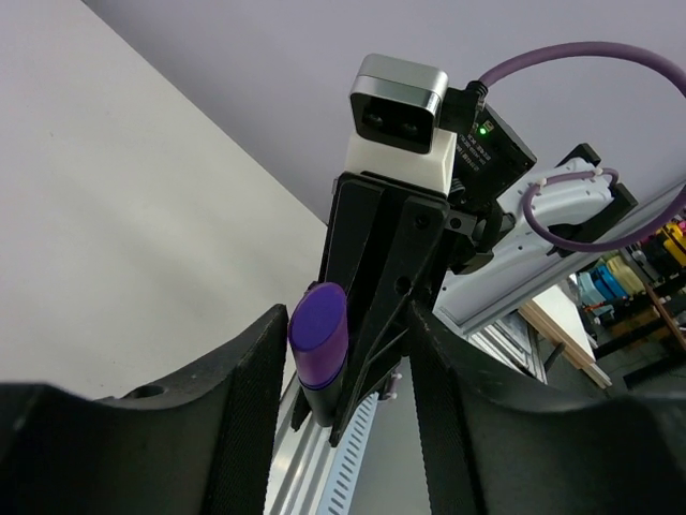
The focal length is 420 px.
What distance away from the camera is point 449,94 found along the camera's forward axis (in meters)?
0.194

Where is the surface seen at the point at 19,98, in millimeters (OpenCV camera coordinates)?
(-404, -198, 511)

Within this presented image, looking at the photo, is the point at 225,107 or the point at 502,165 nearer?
the point at 502,165

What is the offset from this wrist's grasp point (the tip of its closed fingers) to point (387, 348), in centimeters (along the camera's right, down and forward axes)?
(2.2, 2.8, 7.4)

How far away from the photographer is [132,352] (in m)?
0.422

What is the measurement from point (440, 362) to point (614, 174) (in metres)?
0.490

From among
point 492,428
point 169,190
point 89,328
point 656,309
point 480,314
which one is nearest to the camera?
point 492,428

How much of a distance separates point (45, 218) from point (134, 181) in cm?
13.2

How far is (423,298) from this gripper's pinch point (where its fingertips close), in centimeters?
9.5

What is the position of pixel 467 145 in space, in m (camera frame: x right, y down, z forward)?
(0.076, -0.073, 0.267)

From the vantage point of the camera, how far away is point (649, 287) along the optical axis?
402.1 cm

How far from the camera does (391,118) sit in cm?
19.9

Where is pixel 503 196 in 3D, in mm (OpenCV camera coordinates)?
(142, -58, 386)

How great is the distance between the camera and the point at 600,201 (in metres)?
0.452

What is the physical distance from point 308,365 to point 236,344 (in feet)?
0.121

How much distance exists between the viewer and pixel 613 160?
0.686 meters

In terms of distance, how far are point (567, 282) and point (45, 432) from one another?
162.0 centimetres

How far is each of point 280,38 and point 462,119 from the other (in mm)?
632

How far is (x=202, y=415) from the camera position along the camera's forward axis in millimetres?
64

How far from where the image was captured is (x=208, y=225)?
59.8 cm

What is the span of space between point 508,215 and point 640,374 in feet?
15.086

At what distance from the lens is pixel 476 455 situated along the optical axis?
0.070 m

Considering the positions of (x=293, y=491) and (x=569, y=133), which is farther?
(x=569, y=133)

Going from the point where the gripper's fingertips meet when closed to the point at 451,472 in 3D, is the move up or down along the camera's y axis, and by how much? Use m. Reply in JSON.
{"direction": "down", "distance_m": 0.025}

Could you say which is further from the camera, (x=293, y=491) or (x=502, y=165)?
(x=293, y=491)

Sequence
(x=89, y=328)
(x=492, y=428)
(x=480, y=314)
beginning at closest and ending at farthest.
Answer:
(x=492, y=428)
(x=89, y=328)
(x=480, y=314)

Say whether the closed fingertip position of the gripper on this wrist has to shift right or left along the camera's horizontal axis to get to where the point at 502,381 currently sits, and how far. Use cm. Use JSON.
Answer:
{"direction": "right", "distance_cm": 3.2}
